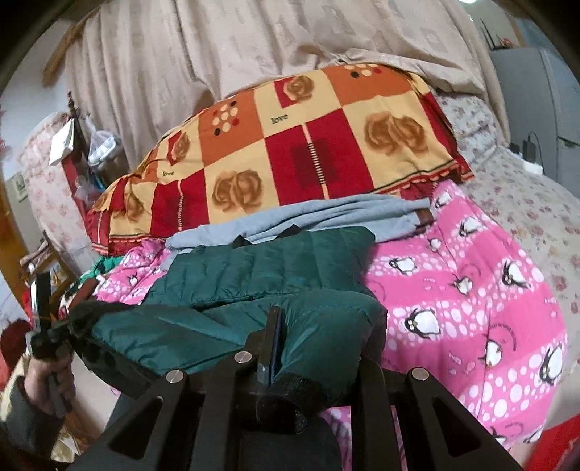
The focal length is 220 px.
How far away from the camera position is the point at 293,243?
359 millimetres

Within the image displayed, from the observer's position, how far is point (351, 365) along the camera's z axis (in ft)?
0.237

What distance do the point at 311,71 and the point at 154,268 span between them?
3.008ft

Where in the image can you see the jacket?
(272, 268)

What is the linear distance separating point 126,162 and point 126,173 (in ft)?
0.252

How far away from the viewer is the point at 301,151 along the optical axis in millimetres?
614

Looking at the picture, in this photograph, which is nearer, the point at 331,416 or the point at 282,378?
the point at 282,378

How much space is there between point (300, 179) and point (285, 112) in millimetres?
243

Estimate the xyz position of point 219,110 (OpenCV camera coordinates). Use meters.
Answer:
(-0.276, -0.556, 0.687)

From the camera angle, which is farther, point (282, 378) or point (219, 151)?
point (219, 151)

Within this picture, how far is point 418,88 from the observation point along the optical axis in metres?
0.446

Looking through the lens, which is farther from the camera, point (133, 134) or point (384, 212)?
point (133, 134)

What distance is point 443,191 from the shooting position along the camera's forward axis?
16.75 inches

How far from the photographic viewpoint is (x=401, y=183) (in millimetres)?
514

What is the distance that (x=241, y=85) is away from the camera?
0.705m

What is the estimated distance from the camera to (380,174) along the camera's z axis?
21.25 inches

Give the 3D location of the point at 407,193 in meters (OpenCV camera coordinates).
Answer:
(0.299, -0.165, 0.511)

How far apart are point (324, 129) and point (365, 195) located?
0.240 metres
